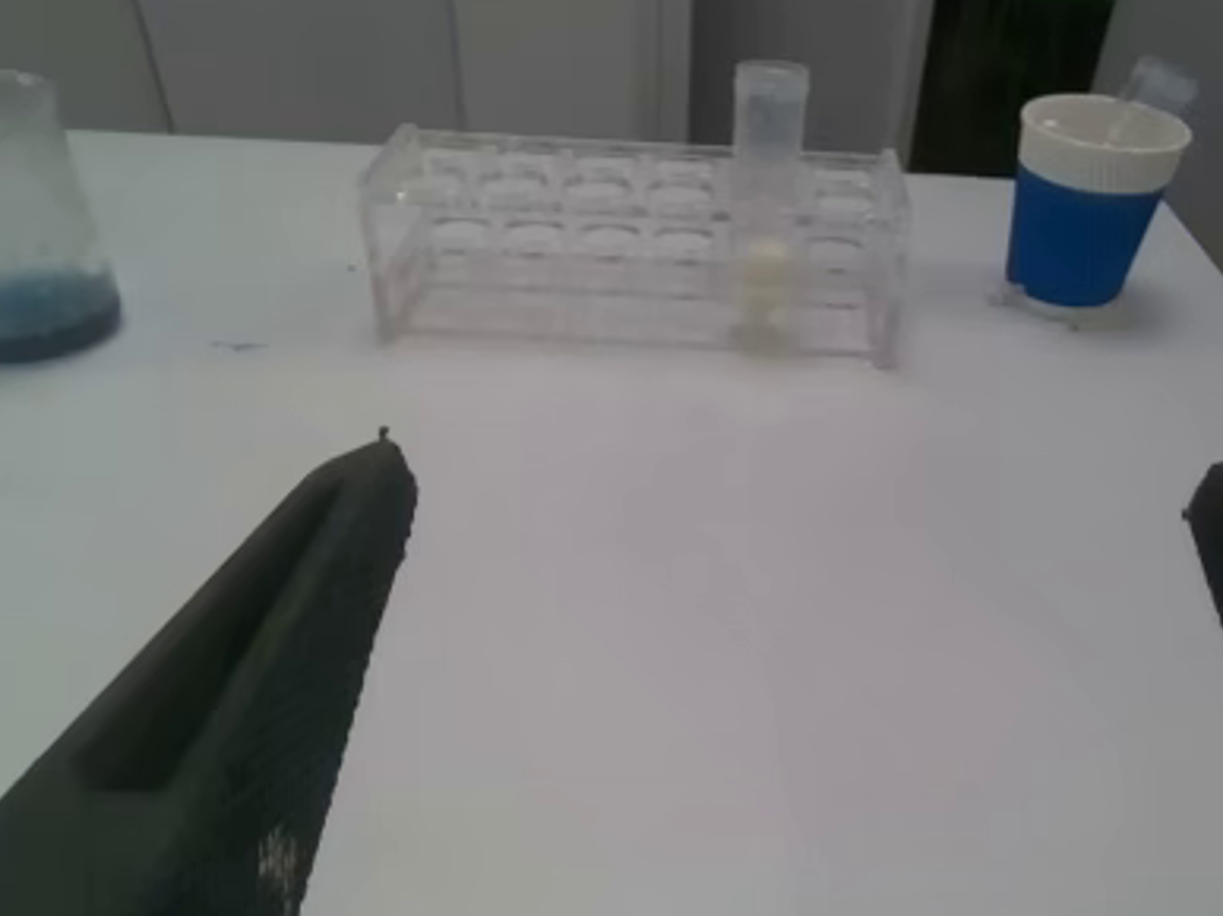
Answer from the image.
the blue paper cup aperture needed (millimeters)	64
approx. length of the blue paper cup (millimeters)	102
